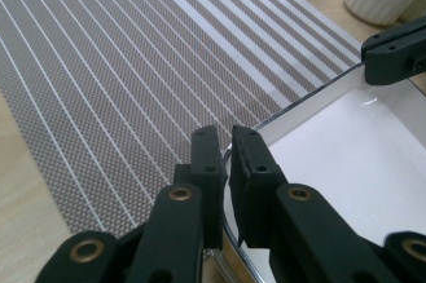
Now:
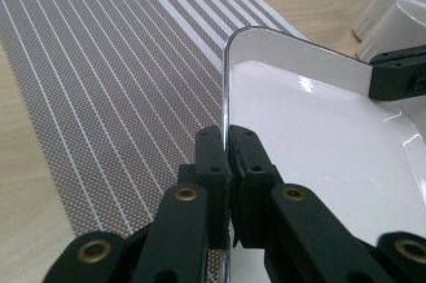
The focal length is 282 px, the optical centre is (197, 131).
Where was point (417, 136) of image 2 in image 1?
hidden
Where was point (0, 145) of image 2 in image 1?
out of view
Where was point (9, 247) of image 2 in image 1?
out of view
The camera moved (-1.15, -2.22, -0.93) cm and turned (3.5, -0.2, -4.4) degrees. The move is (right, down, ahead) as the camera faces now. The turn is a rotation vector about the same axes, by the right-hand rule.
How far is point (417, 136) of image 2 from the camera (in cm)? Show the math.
In image 1: hidden, so can't triangulate
Depth by eye ~ 19.1 cm
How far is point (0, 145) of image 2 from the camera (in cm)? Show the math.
In image 1: out of view, so can't triangulate
Depth by eye ~ 15.9 cm
